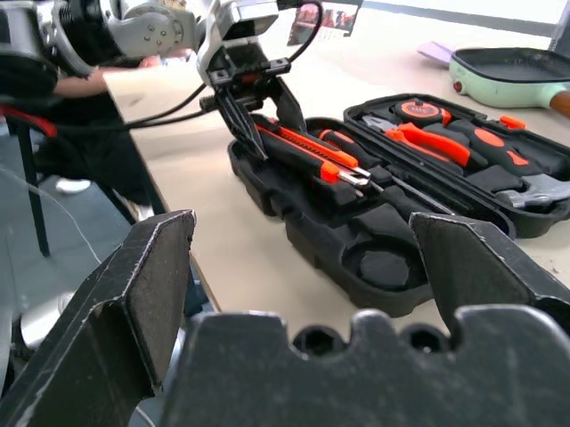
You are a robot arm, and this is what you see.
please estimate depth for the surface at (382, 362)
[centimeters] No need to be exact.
5 centimeters
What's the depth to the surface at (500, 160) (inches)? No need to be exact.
13 inches
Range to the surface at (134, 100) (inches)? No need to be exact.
21 inches
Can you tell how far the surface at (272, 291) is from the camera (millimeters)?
246 millimeters
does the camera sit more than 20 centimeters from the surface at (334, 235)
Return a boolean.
true
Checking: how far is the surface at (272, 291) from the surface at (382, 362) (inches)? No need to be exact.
8 inches
